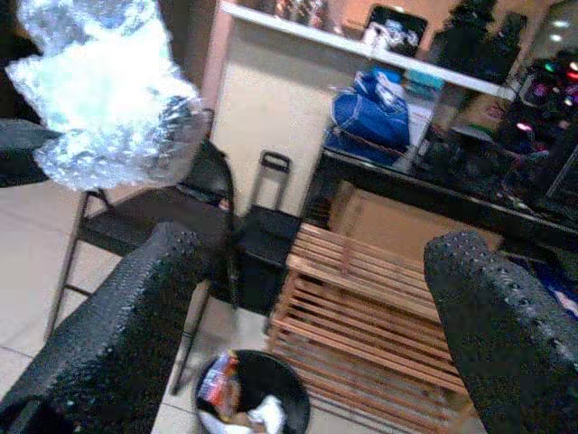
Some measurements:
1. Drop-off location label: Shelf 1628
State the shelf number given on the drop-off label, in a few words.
Shelf 1628
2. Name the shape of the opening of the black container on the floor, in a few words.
Round
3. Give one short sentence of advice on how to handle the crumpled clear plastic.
Pinch it gently but securely, since it is light and can deform or slip.
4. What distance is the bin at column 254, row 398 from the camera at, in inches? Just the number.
33.4
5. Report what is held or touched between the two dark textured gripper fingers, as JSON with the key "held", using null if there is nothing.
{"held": null}
